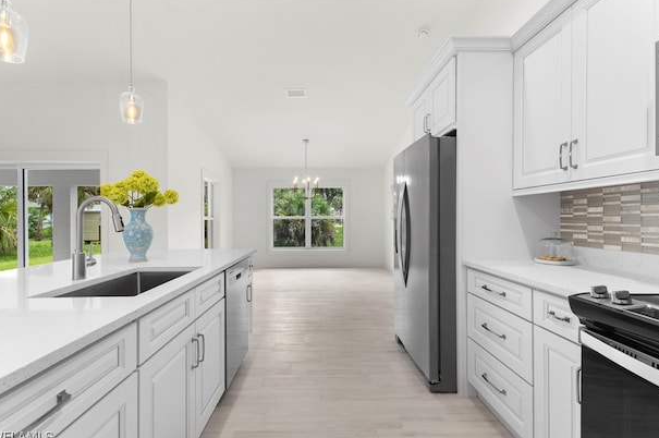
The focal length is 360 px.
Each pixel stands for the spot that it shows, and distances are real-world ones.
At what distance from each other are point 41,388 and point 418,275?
7.35ft

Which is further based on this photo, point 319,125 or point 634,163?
point 319,125

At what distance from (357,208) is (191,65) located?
4992 mm

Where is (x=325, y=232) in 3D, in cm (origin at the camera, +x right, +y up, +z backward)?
(-10, -32, -864)

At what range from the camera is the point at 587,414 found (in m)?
1.18

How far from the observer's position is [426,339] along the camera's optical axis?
246cm

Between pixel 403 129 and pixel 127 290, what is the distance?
5.38m

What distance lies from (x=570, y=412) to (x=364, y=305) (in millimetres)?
3382

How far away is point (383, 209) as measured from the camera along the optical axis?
27.5 feet

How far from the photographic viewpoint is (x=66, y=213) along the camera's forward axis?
500cm

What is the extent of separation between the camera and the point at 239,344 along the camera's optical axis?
254 cm

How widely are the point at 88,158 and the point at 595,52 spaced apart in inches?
204

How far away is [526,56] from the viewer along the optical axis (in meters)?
2.24

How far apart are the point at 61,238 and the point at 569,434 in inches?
232

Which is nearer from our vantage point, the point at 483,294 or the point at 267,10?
the point at 483,294

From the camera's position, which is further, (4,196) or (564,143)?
(4,196)

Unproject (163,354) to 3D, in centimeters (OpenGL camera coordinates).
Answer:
(-60, -50, -132)

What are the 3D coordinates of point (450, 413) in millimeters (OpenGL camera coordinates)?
(716, -1153, -2159)

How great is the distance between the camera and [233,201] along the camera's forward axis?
8.42 m

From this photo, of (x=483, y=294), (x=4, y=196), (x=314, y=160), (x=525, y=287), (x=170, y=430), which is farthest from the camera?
(x=314, y=160)

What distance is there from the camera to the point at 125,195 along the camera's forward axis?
2.24 meters

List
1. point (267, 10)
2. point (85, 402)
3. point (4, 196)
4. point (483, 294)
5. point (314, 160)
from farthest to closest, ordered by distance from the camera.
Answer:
point (314, 160), point (4, 196), point (267, 10), point (483, 294), point (85, 402)

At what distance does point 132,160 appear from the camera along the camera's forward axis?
4577 millimetres
